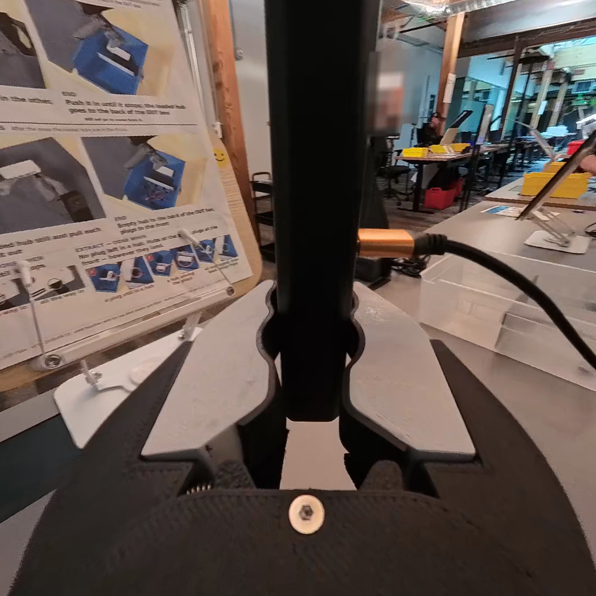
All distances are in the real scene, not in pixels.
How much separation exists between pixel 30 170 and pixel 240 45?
551.2cm

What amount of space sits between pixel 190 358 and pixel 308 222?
0.051 metres

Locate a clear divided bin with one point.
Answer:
(519, 312)

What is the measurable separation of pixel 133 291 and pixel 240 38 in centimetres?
560.0

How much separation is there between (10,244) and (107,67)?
0.669 feet

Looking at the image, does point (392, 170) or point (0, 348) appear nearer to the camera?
point (0, 348)

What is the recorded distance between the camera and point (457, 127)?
12.998 ft

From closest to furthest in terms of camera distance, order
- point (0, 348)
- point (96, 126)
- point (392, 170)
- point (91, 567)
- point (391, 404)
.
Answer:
point (91, 567) → point (391, 404) → point (0, 348) → point (96, 126) → point (392, 170)

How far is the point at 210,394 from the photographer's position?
7.7 cm

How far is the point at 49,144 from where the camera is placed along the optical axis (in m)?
0.302

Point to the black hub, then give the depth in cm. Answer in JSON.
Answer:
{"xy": [316, 142], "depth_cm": 7.1}

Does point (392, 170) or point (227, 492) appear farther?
point (392, 170)

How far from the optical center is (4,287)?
0.281 m

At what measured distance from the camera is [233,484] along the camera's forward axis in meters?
0.057

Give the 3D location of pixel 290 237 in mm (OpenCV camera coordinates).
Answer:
(-2, -16, 82)

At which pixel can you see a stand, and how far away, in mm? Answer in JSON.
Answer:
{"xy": [86, 188], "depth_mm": 321}

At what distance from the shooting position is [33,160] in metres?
0.295

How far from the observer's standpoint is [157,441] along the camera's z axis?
0.217 feet

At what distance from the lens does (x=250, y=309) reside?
108mm

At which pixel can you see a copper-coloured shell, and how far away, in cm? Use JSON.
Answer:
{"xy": [385, 243], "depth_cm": 9.6}

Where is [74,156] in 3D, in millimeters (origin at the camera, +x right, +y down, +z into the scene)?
(-217, -139, 314)
